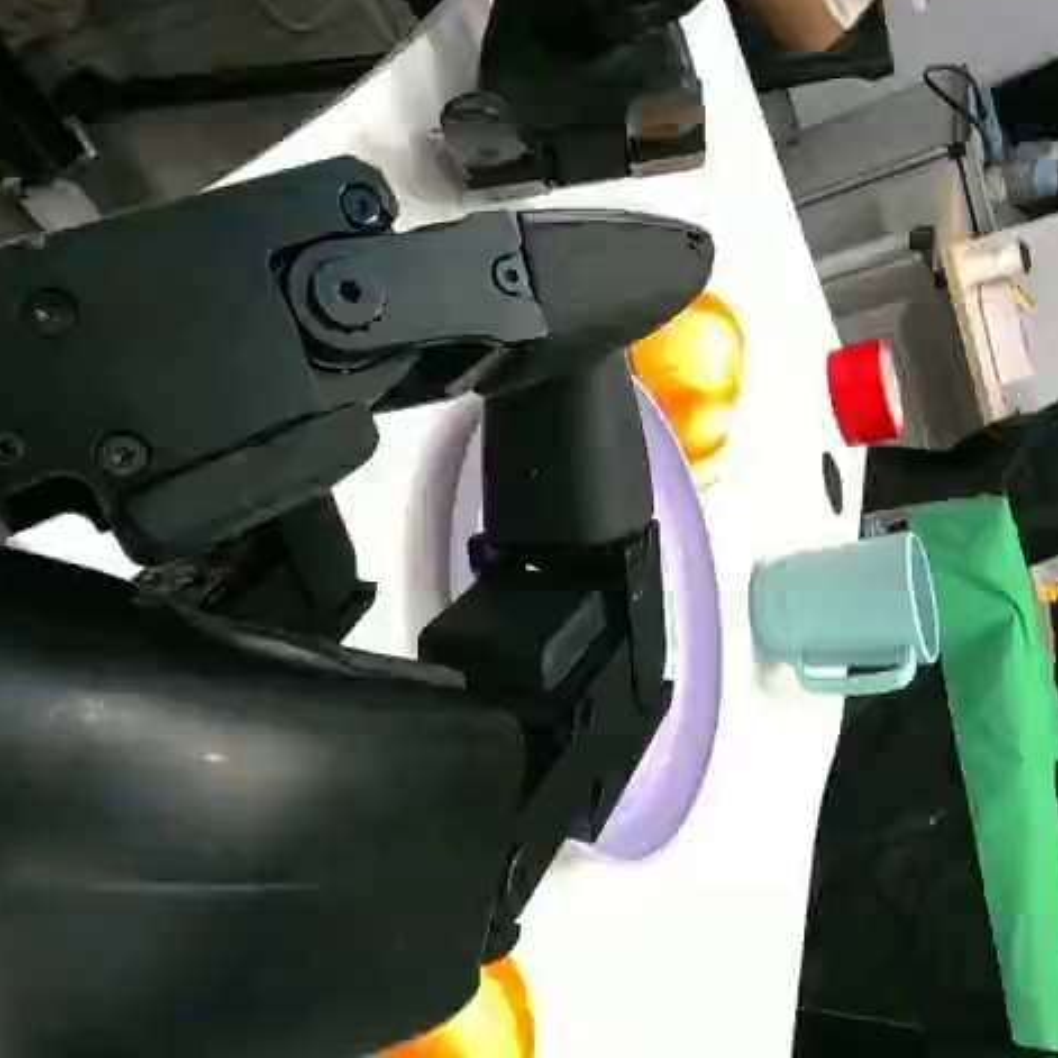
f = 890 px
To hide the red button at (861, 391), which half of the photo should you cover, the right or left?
right

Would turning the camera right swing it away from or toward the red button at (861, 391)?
toward

